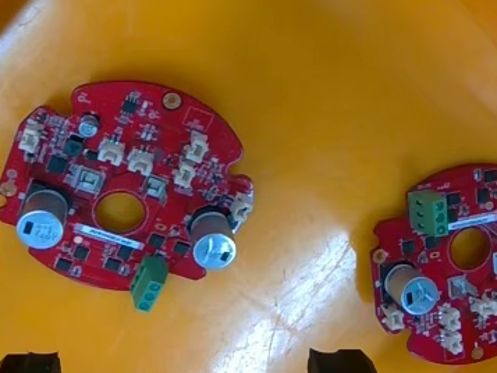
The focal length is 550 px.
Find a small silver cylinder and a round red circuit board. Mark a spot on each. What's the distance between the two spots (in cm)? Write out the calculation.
Small silver cylinder: at (42, 217), depth ≈ 18.8 cm
Round red circuit board: at (490, 308), depth ≈ 23.4 cm
Gap in the image plane ≈ 18.7 cm
Depth gap = 23.4 − 18.8 = 4.6 cm
Straight-line distance = √(gap in the image plane² + depth gap²) = √(18.7² + 4.6²) = 19.3 cm
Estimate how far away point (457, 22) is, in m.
0.215
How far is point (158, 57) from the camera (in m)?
0.202
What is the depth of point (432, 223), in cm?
21.8
